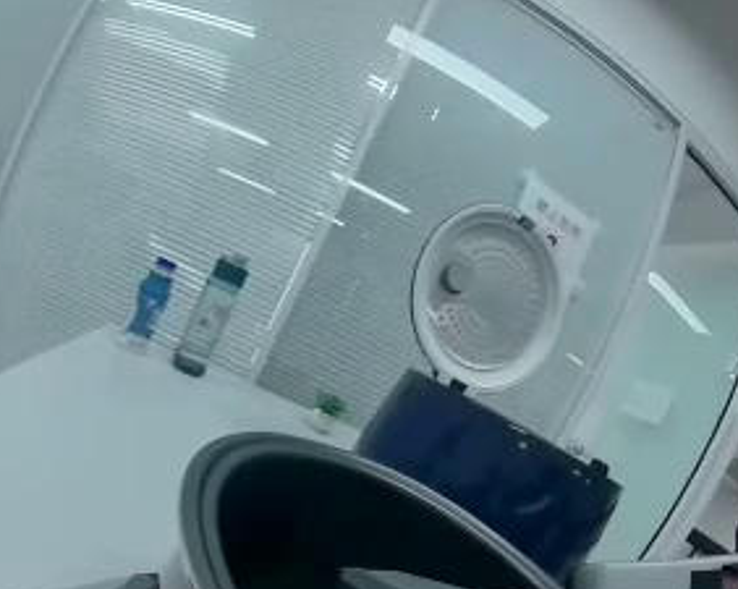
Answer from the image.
- Which one is more distant from the lens: pixel <85, 454> or pixel <208, 160>? Reply in plain English.
- Pixel <208, 160> is farther.
- At what distance from the camera does pixel <111, 58> appear? Reply in plain English.
- I'd say 110.6 centimeters.
- Say the depth of pixel <289, 239>. Reply in plain English.
- It's 121.8 centimeters away.
